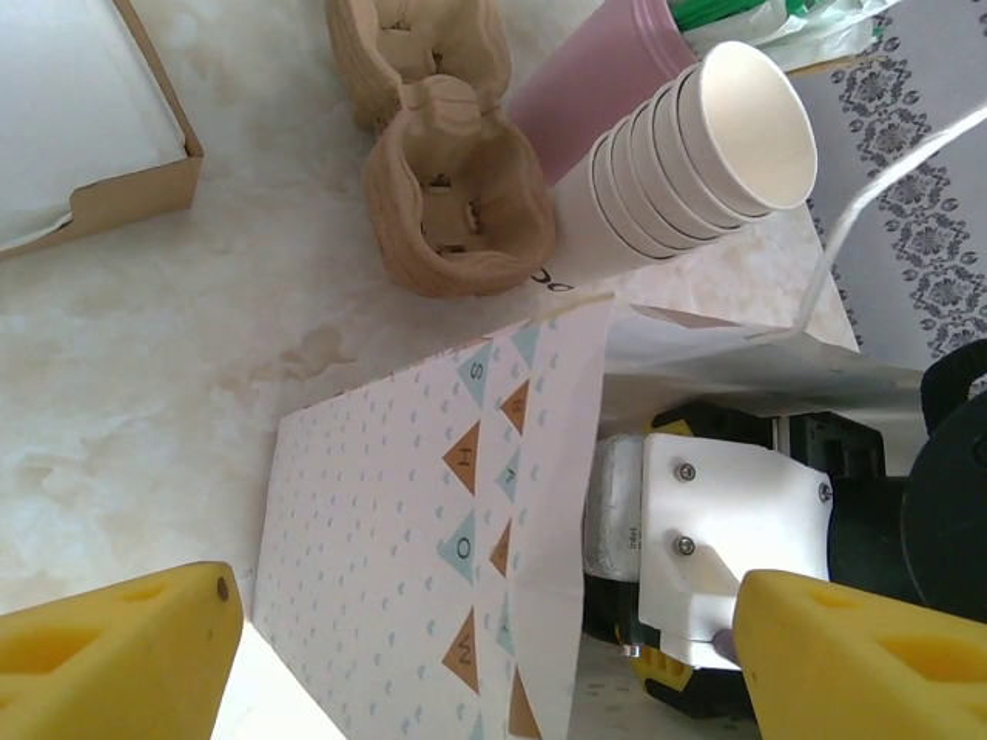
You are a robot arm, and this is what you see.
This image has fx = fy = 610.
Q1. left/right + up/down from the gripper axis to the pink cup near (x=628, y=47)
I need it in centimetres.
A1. right 8.5cm / up 9.1cm

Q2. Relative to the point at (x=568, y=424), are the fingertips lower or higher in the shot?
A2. lower

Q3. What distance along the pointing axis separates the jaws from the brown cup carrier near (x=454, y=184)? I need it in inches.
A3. 13.1in

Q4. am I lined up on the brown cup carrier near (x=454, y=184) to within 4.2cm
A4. yes

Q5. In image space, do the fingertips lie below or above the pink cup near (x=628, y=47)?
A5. below

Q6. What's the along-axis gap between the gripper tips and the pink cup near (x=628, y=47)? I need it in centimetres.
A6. 34.7cm

